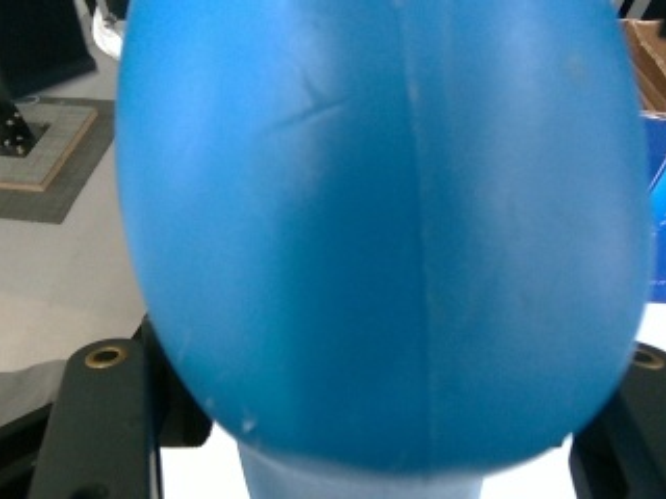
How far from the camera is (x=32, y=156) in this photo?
1.354 meters

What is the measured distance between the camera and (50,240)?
119.4 cm

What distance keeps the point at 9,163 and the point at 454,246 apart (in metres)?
1.661

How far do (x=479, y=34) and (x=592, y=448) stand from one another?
0.064 m

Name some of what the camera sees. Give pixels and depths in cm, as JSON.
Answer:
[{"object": "bottle", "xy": [381, 229], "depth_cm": 4.9}]

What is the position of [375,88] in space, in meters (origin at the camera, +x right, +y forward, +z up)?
(0.004, 0.047, 0.017)

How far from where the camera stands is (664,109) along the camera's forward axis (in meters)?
0.256

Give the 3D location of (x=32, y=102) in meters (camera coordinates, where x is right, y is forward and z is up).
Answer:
(-1.080, 1.541, 0.528)

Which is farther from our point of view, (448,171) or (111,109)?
(111,109)

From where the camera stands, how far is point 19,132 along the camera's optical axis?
1360mm

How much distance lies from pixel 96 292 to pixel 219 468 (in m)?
0.984

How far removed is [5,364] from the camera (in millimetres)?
977

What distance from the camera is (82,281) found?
3.668 ft

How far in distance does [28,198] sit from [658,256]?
58.89 inches

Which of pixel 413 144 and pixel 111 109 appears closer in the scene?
pixel 413 144

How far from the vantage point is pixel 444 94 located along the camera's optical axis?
0.048m

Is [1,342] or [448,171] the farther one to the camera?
[1,342]

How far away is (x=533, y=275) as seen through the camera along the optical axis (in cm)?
5.3
